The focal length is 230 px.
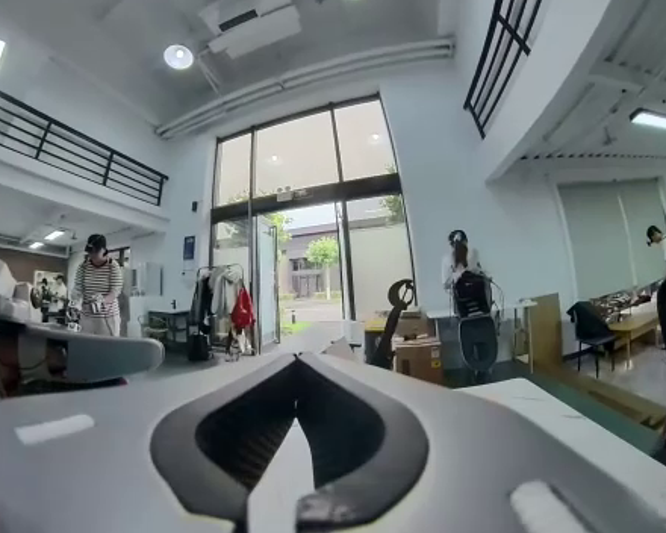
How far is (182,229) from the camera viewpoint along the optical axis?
3532 millimetres

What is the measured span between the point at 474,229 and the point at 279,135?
3.54m

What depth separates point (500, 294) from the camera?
8.388 ft

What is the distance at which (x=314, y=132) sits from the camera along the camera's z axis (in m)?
3.55

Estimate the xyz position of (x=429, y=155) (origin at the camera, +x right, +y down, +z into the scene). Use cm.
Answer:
(139.2, -151.8, 291.2)

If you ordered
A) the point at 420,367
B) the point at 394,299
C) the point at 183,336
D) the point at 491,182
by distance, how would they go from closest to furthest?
the point at 394,299
the point at 420,367
the point at 491,182
the point at 183,336

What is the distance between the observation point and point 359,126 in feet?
11.12

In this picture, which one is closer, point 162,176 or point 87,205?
point 87,205

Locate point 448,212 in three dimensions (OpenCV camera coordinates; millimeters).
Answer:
(1528, -669, 2827)

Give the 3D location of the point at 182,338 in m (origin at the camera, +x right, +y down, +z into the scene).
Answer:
(-2.443, 1.263, 3.224)

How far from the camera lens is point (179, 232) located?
3546 mm

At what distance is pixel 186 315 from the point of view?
3.31 meters

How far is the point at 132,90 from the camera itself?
2538mm

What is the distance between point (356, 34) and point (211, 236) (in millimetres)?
4570

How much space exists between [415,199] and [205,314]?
3.48 m

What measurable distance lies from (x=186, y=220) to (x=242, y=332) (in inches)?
89.97

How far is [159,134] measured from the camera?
3.40m

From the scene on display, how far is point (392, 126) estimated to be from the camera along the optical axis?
306.8 centimetres

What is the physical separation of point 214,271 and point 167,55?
3609 millimetres

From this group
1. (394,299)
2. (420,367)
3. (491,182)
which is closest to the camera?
(394,299)

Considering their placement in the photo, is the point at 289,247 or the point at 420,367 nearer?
the point at 420,367

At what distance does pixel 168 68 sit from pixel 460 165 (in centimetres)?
556.3

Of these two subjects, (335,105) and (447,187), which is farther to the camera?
(335,105)
